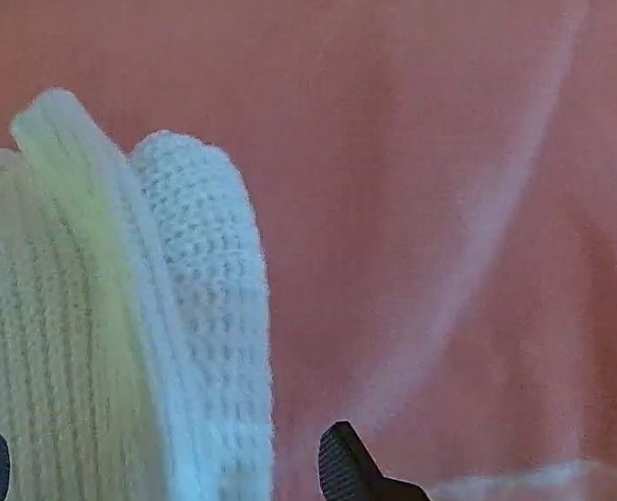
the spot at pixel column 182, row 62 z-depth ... 246 millimeters
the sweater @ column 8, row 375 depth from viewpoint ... 127 millimeters
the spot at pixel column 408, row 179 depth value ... 208 millimeters
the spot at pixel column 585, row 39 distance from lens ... 248 millimeters
